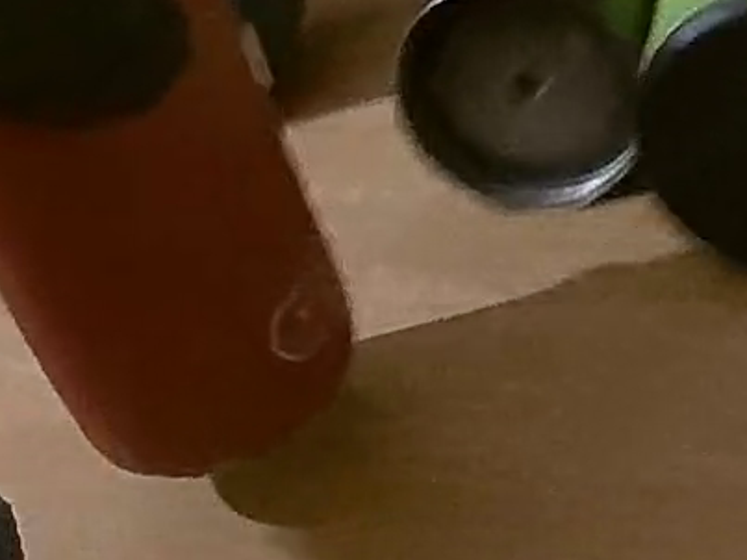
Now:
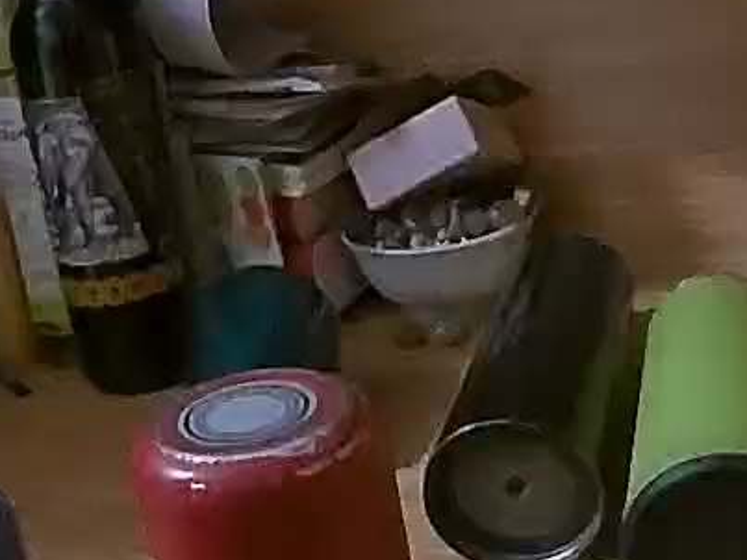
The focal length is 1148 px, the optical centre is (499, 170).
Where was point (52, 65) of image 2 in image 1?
out of view
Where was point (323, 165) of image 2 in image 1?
out of view
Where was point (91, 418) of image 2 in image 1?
hidden
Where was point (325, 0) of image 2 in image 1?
out of view
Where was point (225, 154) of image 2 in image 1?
out of view
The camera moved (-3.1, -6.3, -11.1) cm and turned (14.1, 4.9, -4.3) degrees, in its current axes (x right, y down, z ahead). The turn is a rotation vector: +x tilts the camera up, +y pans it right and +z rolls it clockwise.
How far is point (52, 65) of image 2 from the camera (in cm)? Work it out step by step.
Same point in image 1: out of view, so can't triangulate
Estimated depth ~ 54.0 cm
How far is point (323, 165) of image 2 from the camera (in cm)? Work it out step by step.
Same point in image 1: out of view, so can't triangulate
Estimated depth ~ 62.2 cm
